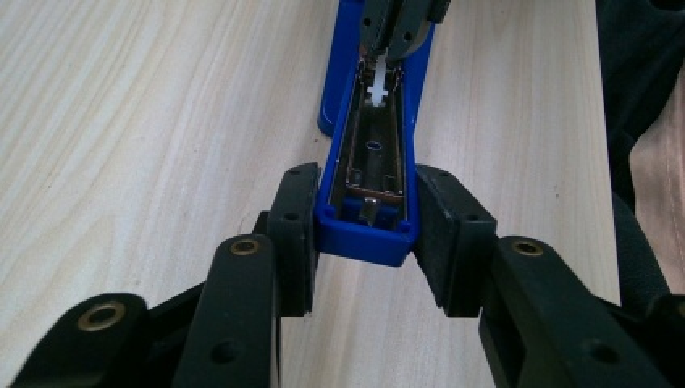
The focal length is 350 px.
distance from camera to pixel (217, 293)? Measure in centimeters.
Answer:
6.1 cm
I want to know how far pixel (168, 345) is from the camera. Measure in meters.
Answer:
0.064 m
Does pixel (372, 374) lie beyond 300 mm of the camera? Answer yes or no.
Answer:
No
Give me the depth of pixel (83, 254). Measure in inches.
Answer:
5.9 in
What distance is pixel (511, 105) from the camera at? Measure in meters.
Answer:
0.195 m
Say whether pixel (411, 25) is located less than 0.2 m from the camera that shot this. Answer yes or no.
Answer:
Yes
